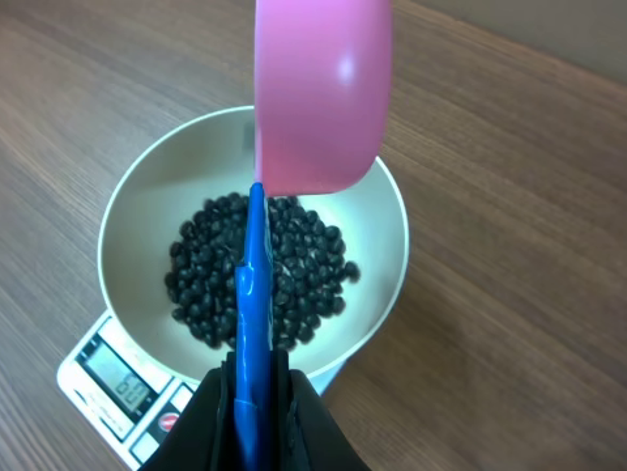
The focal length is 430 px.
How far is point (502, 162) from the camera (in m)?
0.337
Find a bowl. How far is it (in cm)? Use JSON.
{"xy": [193, 168], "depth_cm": 28.6}
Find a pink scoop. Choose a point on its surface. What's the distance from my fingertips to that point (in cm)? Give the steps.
Where the fingertips would meet: pixel (257, 390), depth ≈ 9.5 cm
Pink scoop: pixel (324, 38), depth ≈ 11.0 cm
Ahead = object depth − fingertip depth = 11.0 − 9.5 = 1.5 cm
Right of the fingertips ≈ 1.7 cm
Down from the fingertips ≈ -8.6 cm
Total distance = √(ahead² + right² + down²) = √(1.5² + 1.7² + (-8.6)²) = 8.9 cm
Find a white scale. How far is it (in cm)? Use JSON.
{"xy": [129, 398], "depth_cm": 28.2}
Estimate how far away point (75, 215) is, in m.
0.372
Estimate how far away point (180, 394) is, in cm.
27.6
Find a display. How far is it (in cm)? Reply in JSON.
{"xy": [110, 368], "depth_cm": 29.2}
